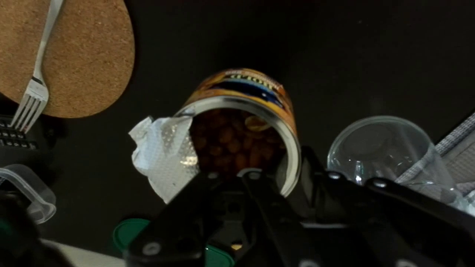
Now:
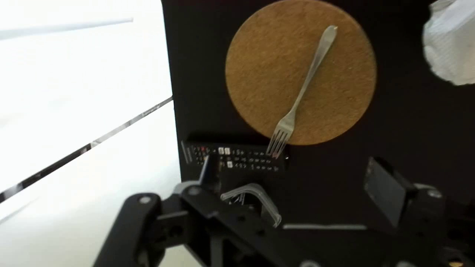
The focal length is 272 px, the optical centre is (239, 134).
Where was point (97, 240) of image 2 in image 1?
out of view
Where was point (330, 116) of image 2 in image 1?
[89, 84]
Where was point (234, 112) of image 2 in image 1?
out of view
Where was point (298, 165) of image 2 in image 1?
[69, 143]
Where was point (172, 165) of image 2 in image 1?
out of view
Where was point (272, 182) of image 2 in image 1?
[43, 164]
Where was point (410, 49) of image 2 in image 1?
[162, 10]
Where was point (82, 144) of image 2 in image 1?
out of view
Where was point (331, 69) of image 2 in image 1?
[78, 21]
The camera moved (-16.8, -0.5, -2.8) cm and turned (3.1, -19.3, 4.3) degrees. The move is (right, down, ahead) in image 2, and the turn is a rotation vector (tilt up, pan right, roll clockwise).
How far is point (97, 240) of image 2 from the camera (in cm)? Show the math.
Match in image 1: out of view, so can't triangulate
Depth by eye ≈ 53.8 cm
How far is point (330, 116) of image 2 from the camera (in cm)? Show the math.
Match in image 1: (89, 84)
Lens distortion: small
Without the rotation = (89, 84) rotated by (-3.1, 19.3, -4.3) degrees = (191, 111)
Shift in x = 191 - 330 = -139 px
Pixels from centre = 191 - 239 = -48 px
Depth = (focal length × move right - pixels from centre × move ahead) / shift = (272 × (-16.8) - (-48) × (-2.8)) / (-139) = (-4569.6 - 134.4) / (-139) = -4704 / (-139) = 33.8 cm
